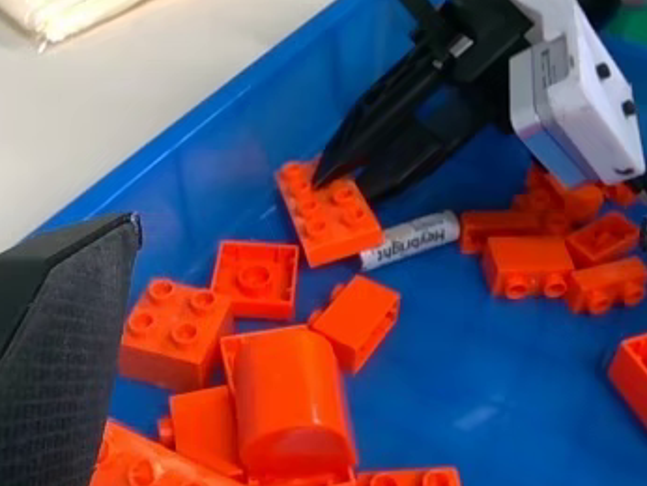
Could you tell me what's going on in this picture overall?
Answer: A black gripper on a white-bodied robot reaches down to a flat orange brick with studs. Many other orange toy bricks are scattered across a shiny blue surface with a raised side, along with a light-coloured tube with lettering on it. A dark, ridged finger pokes in from the left edge, and a pale surface shows beyond the blue side.
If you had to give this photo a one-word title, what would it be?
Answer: Grasping
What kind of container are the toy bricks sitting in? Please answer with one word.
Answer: Bin
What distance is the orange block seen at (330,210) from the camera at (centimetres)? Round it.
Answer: 29 cm
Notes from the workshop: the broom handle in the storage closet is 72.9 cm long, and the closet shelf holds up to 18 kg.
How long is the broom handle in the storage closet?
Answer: 72.9 cm long
